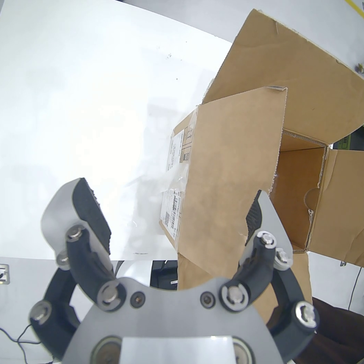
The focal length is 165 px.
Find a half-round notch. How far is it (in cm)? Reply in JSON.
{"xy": [310, 200], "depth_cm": 35.2}
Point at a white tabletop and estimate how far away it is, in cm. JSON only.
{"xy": [74, 121], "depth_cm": 34.4}
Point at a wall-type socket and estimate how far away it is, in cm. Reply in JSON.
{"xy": [0, 271], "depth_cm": 81.4}
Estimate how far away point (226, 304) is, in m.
0.06
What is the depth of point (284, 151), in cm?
42.1
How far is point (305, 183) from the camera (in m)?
0.36
